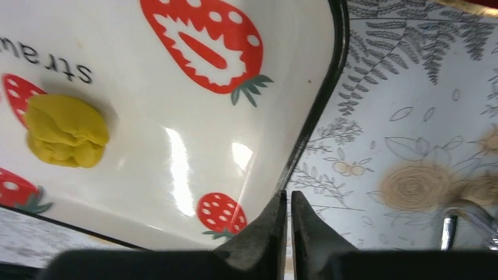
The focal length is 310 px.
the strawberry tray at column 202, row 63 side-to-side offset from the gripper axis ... 4.3 centimetres left.
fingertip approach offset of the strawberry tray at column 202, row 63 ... 5.3 centimetres.
